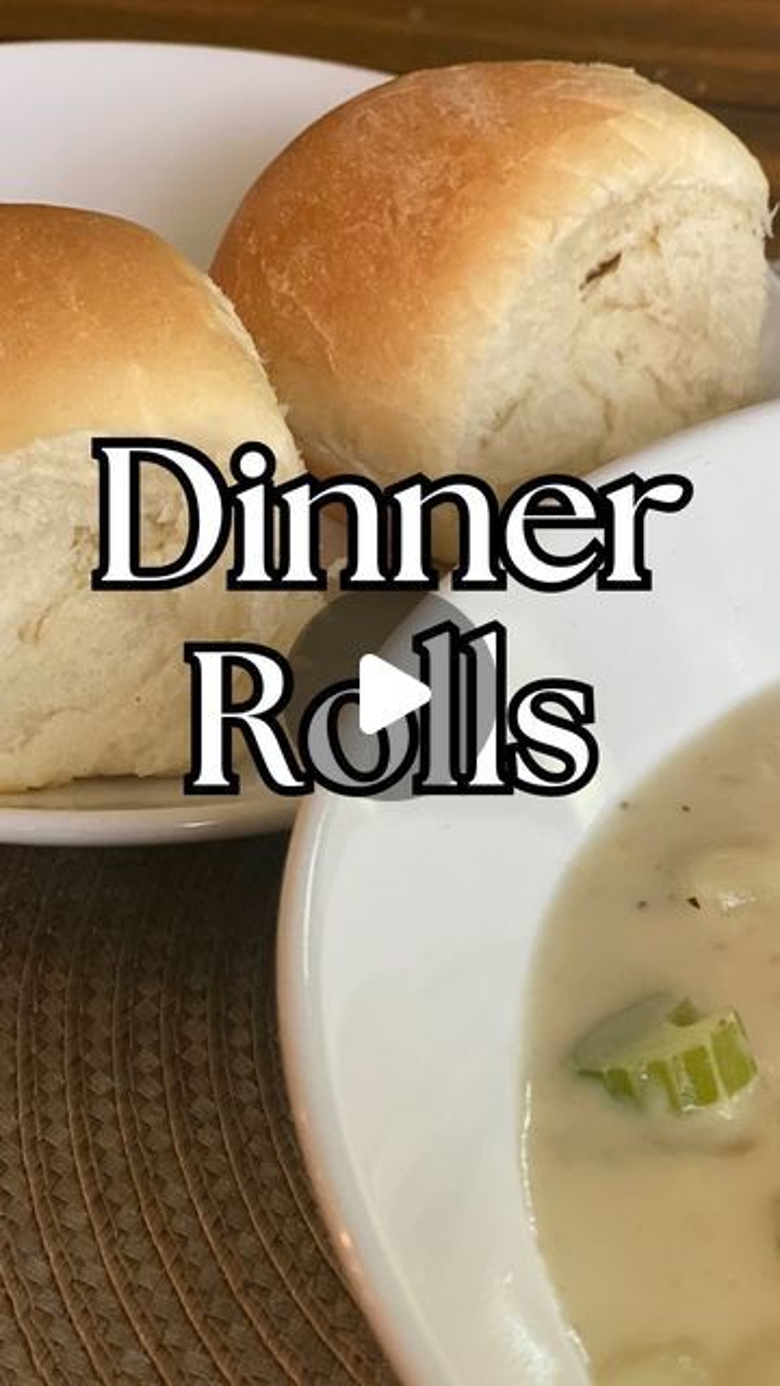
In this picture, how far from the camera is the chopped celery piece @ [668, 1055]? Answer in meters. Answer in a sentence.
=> From the lens, the chopped celery piece @ [668, 1055] is about 0.311 m away.
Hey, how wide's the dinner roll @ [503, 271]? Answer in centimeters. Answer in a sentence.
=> Side to side, the width of the dinner roll @ [503, 271] is about 7.2 cm.
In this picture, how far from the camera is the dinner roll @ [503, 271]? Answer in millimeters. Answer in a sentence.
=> From where the picture was taken, the dinner roll @ [503, 271] is about 391 mm away.
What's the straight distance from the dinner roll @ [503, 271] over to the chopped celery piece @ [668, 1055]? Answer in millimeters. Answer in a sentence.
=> The direct distance between the dinner roll @ [503, 271] and the chopped celery piece @ [668, 1055] works out to 123 mm.
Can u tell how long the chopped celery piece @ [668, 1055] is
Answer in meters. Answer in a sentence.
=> Lengthwise, the chopped celery piece @ [668, 1055] comes in at around 0.019 m.
